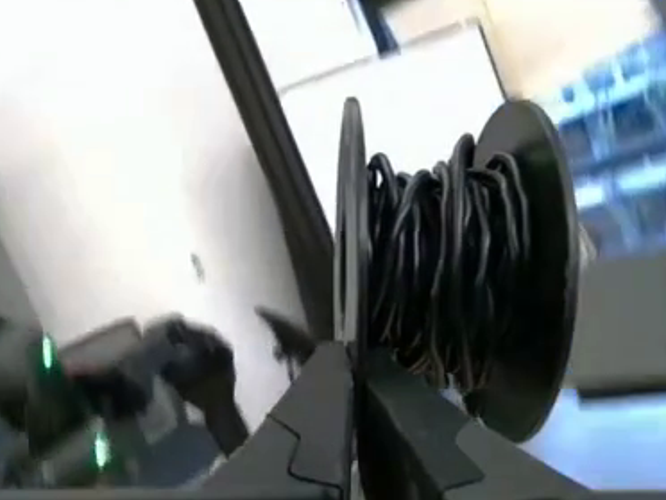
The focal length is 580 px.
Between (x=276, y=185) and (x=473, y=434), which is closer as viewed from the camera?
(x=473, y=434)

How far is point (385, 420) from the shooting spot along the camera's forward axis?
0.08m

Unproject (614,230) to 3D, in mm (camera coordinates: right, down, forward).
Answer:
(1472, -100, 3118)

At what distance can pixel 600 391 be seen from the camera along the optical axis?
0.83 metres

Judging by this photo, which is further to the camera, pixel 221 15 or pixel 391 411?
pixel 221 15

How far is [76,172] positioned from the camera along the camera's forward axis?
285.2 centimetres

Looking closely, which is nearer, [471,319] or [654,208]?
[471,319]

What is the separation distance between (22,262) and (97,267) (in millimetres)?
444

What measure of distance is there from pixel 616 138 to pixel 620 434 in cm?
255.0

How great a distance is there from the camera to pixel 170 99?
9.705ft

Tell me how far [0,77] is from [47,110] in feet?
0.99

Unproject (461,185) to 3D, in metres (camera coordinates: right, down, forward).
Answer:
(0.024, -0.012, 0.110)

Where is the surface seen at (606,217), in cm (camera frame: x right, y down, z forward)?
(142.8, -16.6, 312.4)

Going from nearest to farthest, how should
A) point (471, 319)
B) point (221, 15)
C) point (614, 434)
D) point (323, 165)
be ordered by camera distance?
point (471, 319) → point (221, 15) → point (614, 434) → point (323, 165)

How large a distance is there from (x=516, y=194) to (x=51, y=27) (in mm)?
3267

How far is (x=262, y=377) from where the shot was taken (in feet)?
9.71

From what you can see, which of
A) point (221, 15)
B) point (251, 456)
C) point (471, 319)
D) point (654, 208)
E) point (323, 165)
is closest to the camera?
point (251, 456)

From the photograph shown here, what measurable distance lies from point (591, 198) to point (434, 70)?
109.1 centimetres

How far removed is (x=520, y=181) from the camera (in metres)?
0.11

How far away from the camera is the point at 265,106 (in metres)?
0.57

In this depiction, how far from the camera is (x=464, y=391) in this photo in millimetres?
115

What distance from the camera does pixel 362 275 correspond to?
9.9 cm

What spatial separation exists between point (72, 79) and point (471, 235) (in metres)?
3.16
